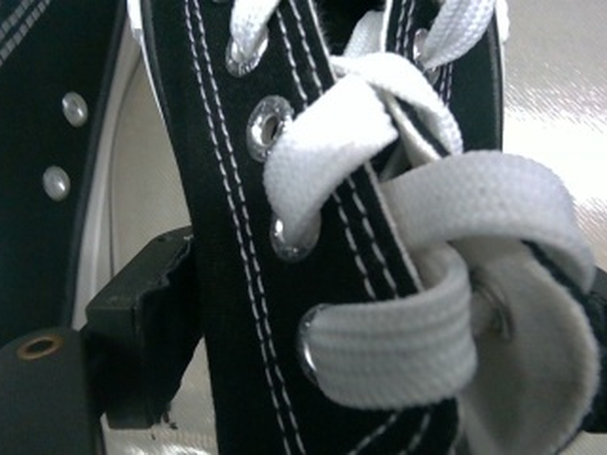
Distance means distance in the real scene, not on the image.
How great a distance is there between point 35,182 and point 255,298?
0.272ft

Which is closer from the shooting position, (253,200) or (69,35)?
(253,200)

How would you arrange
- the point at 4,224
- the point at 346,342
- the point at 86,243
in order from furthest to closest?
the point at 86,243 → the point at 4,224 → the point at 346,342

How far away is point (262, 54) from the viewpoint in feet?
0.198

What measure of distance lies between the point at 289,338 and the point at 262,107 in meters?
0.034

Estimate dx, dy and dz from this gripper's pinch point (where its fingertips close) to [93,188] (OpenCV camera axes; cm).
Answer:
(-7.6, -1.8, 1.6)

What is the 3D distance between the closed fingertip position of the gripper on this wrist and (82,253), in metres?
0.080

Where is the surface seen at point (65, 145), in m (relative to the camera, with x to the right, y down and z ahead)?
(-0.067, -0.023, 0.118)

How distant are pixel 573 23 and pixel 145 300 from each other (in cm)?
39.1

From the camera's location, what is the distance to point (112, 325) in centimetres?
6.7

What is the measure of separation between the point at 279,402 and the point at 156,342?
25 mm

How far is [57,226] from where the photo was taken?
0.388 feet

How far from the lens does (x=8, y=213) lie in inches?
4.15

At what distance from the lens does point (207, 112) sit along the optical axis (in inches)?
2.58

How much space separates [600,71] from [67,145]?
1.235 ft

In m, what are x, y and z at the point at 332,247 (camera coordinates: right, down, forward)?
(0.004, 0.003, 0.056)

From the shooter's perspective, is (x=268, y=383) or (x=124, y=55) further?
(x=124, y=55)

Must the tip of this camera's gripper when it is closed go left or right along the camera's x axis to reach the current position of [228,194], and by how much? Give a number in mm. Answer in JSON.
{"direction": "left", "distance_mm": 23}

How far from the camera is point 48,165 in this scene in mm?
114

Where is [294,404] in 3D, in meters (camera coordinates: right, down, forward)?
(-0.001, 0.026, 0.061)

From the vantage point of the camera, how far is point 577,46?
32.0 centimetres

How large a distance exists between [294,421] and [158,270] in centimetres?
3.7

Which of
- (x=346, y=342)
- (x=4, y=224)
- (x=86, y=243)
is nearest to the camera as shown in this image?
(x=346, y=342)

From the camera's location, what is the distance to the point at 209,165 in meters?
0.066

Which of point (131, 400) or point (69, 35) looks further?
point (69, 35)

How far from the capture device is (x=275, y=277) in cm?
6.1

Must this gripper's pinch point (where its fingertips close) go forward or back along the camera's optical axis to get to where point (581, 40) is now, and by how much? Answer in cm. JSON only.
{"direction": "forward", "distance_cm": 20.8}
